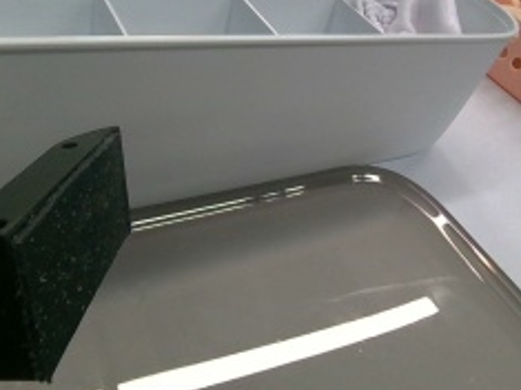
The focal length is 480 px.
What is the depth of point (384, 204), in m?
0.22
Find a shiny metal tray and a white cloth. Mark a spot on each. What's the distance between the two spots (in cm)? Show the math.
Shiny metal tray: pixel (302, 293), depth ≈ 17.0 cm
White cloth: pixel (406, 3), depth ≈ 24.9 cm
Difference in the image plane ≈ 13.8 cm
Depth difference = 24.9 − 17.0 = 7.9 cm
Straight-line distance = √(difference in the image plane² + depth difference²) = √(13.8² + 7.9²) = 15.9 cm
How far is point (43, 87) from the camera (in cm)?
11.9
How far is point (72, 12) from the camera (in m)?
0.19
